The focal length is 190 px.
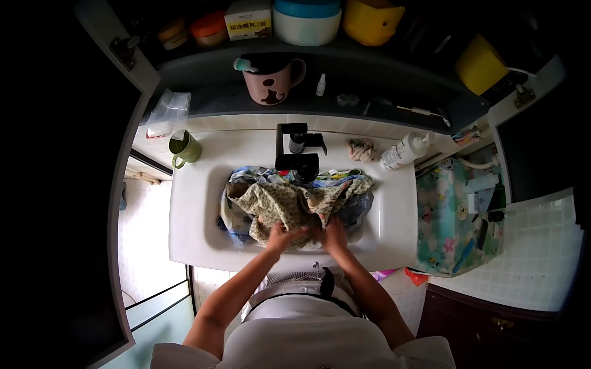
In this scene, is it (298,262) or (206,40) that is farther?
(298,262)

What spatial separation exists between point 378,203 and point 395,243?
162 mm

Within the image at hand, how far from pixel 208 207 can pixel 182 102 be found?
35.6cm

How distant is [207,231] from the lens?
0.550 m

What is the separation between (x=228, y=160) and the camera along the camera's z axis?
619 millimetres

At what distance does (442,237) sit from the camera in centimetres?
67.1

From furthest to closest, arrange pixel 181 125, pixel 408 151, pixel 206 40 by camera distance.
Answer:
pixel 181 125 → pixel 408 151 → pixel 206 40

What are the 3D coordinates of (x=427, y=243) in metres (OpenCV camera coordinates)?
(0.649, 0.312, 0.775)

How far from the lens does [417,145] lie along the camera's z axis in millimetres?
425

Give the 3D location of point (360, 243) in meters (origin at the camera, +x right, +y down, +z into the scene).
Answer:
(0.209, 0.213, 0.617)

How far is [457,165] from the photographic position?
0.664m

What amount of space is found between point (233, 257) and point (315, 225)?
0.278 meters

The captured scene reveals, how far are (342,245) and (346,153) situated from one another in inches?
11.82

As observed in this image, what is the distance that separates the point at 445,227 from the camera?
663 millimetres

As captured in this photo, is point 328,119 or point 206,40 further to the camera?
point 328,119

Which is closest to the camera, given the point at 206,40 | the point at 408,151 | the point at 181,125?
the point at 206,40

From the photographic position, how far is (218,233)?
1.886ft

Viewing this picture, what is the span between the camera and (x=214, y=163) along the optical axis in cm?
60.3

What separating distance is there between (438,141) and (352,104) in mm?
381

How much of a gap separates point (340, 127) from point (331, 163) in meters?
0.126

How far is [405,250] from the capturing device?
58.7 cm

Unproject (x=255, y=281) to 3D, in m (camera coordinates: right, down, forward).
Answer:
(-0.104, 0.229, 0.385)
